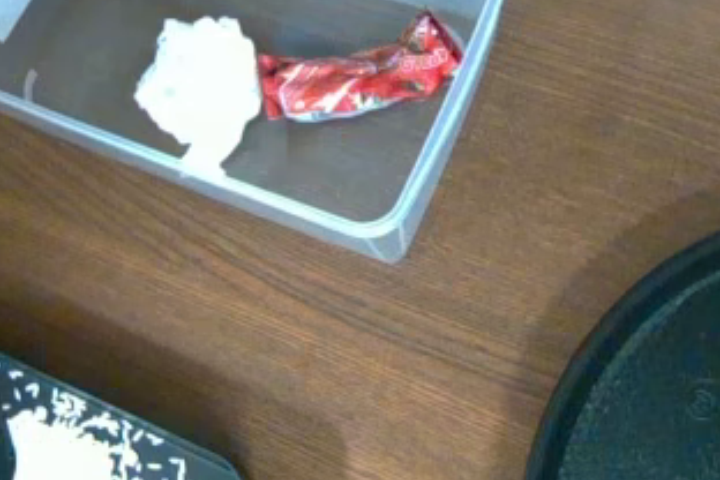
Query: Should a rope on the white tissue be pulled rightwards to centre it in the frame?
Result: yes
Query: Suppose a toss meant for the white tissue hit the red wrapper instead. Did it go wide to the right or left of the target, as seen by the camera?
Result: right
